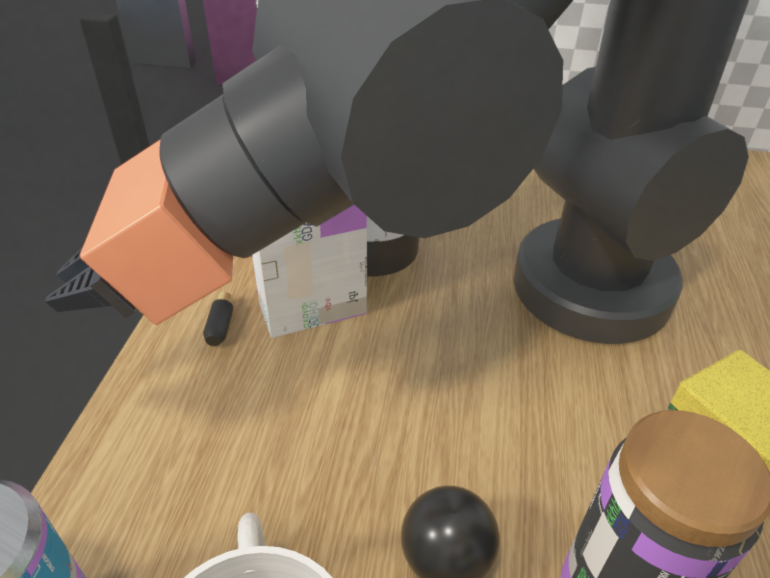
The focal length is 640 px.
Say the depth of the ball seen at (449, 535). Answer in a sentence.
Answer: Measured from the camera, the ball seen at (449, 535) is 344 mm away.
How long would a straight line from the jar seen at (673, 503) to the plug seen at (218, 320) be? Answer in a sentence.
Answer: distance from the jar seen at (673, 503) to the plug seen at (218, 320) is roughly 357 mm
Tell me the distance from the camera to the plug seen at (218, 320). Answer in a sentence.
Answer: Looking through the camera, the plug seen at (218, 320) is about 512 mm away.
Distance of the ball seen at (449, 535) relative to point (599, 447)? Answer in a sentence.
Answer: From point (599, 447) to the ball seen at (449, 535) it is 159 mm.
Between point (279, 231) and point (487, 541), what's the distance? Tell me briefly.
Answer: Straight-line distance, point (279, 231) to point (487, 541): 200 mm.
